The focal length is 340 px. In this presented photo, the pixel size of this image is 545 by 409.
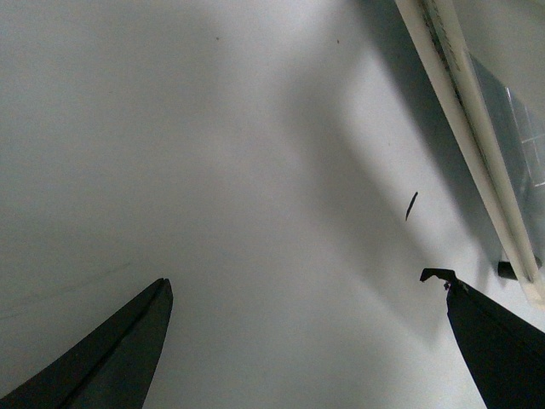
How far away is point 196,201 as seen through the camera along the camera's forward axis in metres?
0.113

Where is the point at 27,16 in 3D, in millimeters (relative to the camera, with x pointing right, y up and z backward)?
(-58, 46, -80)

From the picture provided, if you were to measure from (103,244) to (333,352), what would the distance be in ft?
0.393

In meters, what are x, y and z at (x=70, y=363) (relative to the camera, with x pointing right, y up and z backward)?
(-0.040, -0.031, -0.067)

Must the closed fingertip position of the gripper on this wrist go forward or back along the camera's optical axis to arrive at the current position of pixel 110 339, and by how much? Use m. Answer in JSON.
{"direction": "back", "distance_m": 0.028}

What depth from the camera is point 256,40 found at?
12.8cm

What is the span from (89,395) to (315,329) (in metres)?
0.108

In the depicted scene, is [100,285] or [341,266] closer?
[100,285]

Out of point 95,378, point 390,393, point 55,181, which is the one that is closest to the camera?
point 95,378

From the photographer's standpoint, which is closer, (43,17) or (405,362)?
(43,17)

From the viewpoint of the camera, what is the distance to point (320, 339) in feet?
0.518

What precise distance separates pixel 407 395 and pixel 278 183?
17.3cm

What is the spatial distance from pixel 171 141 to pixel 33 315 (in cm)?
6.1

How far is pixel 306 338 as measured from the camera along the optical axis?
0.495ft

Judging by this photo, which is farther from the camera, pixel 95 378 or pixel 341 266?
pixel 341 266

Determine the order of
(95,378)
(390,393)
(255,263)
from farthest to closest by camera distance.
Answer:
(390,393) → (255,263) → (95,378)

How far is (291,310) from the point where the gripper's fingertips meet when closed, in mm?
48

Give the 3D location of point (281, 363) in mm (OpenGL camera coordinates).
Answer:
(4, -64, -141)

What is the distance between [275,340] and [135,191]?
0.081 metres

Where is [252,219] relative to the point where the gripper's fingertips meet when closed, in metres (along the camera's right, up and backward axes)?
(-0.016, 0.018, -0.028)

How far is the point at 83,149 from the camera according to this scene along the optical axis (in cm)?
9.1

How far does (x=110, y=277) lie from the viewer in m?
0.096

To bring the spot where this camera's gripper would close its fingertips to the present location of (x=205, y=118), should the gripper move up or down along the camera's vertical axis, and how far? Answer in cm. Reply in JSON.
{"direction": "up", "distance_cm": 5.2}

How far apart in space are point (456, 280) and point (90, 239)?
0.342ft

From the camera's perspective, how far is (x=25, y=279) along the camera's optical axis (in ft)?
0.275

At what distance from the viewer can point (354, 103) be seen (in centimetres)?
16.8

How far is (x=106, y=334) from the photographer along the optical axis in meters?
0.075
